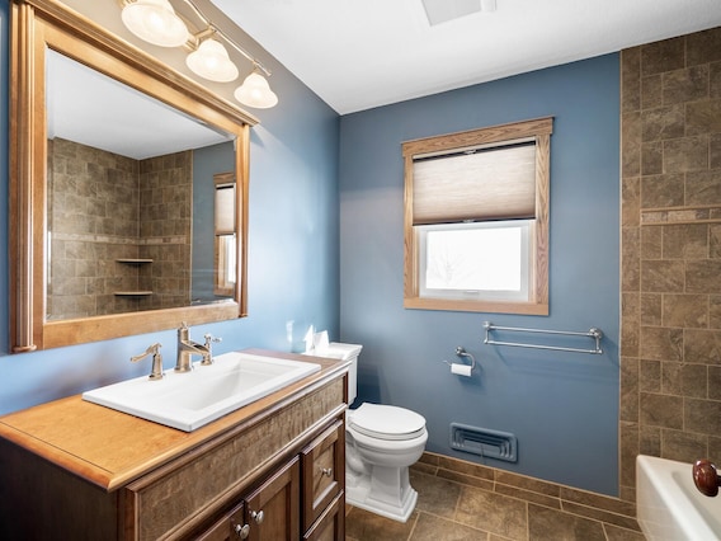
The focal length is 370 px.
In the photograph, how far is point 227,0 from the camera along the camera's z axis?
161 centimetres

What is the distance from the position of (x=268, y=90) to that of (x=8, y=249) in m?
1.12

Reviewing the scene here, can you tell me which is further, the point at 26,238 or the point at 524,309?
the point at 524,309

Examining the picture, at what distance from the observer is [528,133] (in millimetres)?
2224

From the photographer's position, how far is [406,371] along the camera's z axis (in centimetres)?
255

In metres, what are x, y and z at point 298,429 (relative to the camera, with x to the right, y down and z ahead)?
(-0.21, 0.55, 1.27)

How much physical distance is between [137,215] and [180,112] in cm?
48

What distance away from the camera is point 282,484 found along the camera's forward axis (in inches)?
46.5

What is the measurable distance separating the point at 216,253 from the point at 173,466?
104 centimetres

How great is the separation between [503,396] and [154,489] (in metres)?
2.02

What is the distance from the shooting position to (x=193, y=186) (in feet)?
5.10

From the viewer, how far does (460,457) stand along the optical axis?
7.82 feet

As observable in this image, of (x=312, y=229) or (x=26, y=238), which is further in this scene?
(x=312, y=229)

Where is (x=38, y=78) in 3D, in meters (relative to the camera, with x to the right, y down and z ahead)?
(-0.93, -0.55, 1.03)

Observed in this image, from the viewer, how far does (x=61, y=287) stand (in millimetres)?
1105

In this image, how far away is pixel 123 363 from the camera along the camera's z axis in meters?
1.28

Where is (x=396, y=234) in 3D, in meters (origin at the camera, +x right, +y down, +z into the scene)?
(0.25, -0.25, 2.59)

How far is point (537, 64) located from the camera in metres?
2.17

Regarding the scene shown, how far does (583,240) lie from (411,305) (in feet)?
3.50

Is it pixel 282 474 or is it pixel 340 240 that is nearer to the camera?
pixel 282 474

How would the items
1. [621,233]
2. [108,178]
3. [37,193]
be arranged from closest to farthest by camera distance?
1. [37,193]
2. [108,178]
3. [621,233]

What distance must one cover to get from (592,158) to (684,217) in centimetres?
53

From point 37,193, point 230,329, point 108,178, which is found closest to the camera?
point 37,193
